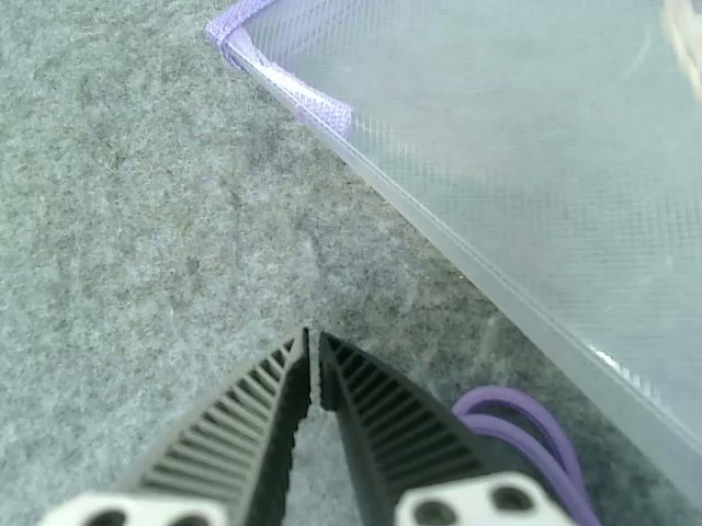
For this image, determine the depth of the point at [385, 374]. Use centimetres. 11.1 cm
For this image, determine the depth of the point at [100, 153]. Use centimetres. 18.2 cm
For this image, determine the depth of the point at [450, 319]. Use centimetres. 15.2 cm
